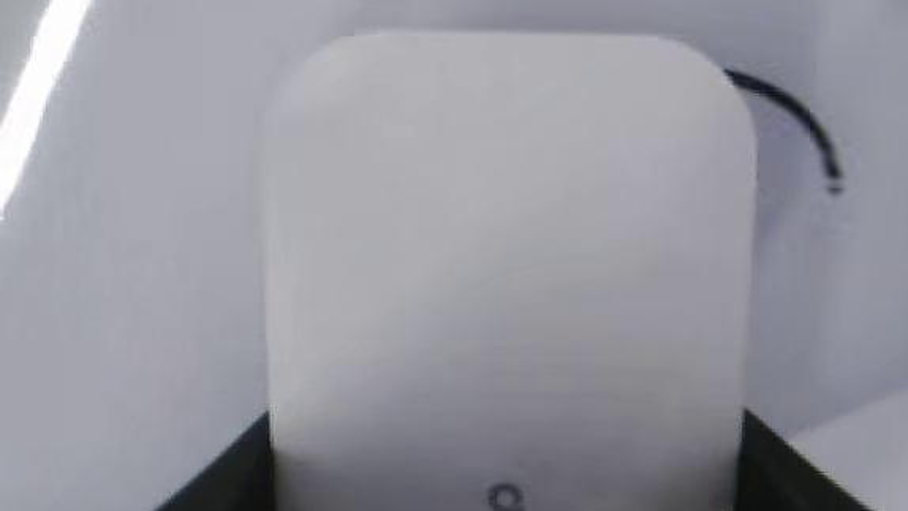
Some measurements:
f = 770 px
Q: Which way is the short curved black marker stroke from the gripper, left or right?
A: Confirmed: right.
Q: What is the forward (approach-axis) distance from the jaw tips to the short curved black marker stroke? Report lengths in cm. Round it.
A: 3 centimetres from the fingertips.
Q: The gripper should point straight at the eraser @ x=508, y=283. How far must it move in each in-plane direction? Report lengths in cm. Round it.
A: The move is 0 centimetres right and 4 centimetres up.
